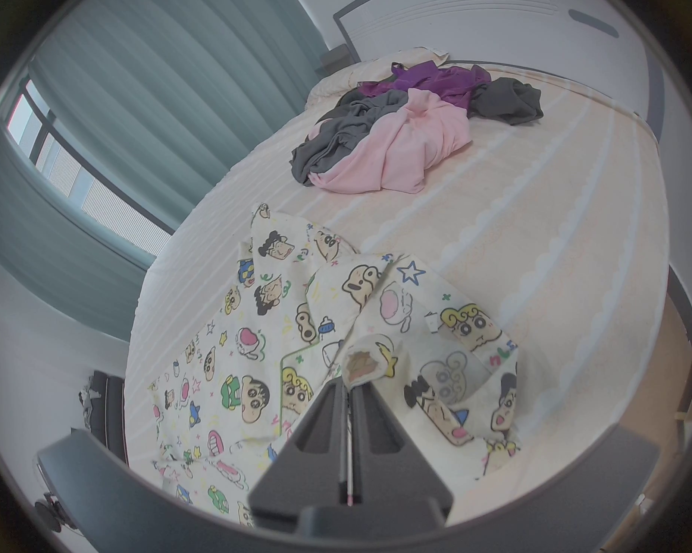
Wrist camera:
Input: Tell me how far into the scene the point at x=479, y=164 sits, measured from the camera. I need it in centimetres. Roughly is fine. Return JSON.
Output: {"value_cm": 21}
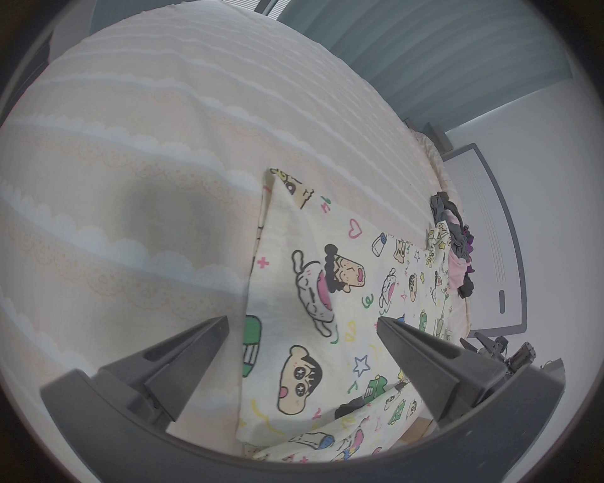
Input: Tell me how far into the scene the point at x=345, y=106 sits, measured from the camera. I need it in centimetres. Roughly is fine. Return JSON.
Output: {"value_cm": 30}
